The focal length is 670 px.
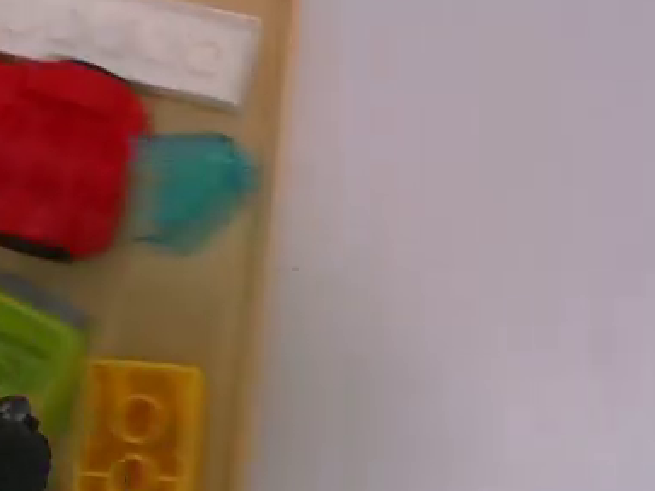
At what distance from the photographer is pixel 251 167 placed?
8.57 inches

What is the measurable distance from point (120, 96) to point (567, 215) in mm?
154

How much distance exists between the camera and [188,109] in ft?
0.75

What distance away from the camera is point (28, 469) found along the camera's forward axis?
3.74 inches

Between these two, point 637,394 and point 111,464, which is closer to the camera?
point 111,464

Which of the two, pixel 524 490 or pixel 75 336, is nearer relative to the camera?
pixel 75 336

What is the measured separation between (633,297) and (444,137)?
0.09m

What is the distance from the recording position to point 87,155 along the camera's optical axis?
0.21 meters

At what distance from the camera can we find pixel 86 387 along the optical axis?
0.678 feet

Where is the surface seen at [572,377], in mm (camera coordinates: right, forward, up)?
(81, 221, -44)

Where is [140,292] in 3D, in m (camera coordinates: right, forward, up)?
(-0.062, 0.225, -0.015)

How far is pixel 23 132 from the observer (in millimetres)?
203

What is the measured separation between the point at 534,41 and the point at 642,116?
47 mm

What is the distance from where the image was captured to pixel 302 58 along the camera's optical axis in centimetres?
23.7

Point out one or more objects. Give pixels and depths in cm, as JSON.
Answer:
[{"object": "white brick", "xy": [115, 31], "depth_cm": 22.2}, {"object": "yellow brick", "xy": [133, 479], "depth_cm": 19.4}]

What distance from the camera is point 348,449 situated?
21.9 cm

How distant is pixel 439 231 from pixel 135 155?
102mm
